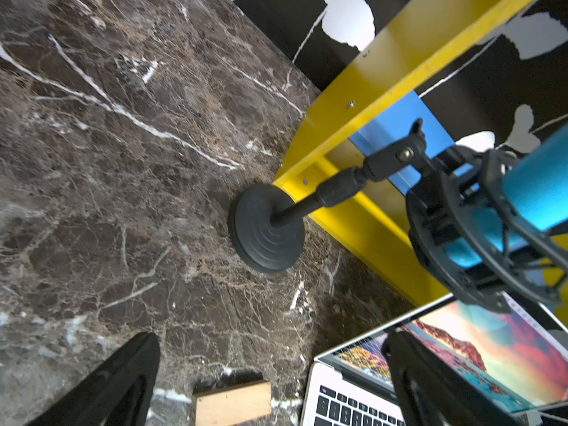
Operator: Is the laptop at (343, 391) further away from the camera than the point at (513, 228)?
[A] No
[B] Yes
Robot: B
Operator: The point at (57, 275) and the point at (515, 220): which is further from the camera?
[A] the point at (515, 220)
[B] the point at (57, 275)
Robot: B
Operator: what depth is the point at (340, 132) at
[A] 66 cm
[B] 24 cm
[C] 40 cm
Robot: B
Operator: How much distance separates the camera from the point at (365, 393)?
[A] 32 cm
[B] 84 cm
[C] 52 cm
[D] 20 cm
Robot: A
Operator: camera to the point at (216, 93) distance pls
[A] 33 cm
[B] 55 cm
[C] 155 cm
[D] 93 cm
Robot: A
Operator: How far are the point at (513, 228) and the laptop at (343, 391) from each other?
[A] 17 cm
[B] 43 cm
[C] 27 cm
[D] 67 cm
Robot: C
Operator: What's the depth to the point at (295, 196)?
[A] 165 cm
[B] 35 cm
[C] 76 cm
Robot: B
